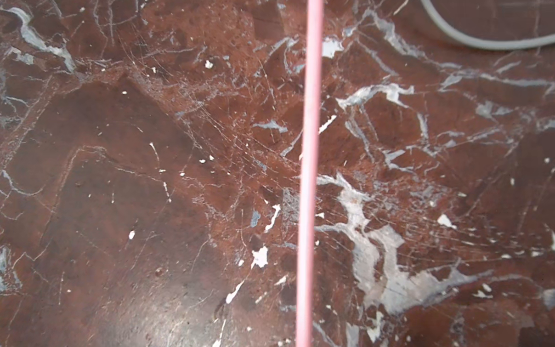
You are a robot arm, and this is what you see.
<question>Compare the depth of point x=373, y=344 and point x=192, y=248. Which is farther?</question>
<answer>Point x=192, y=248.</answer>
<question>Of point x=234, y=213 and point x=0, y=4, which has the smaller depth?</question>
<answer>Point x=234, y=213.</answer>
<question>Compare the depth of point x=400, y=229 and point x=473, y=5. Which is farther?</question>
<answer>Point x=473, y=5.</answer>
<question>What distance separates point x=62, y=261 from the camera?</question>
<answer>7.9 inches.</answer>
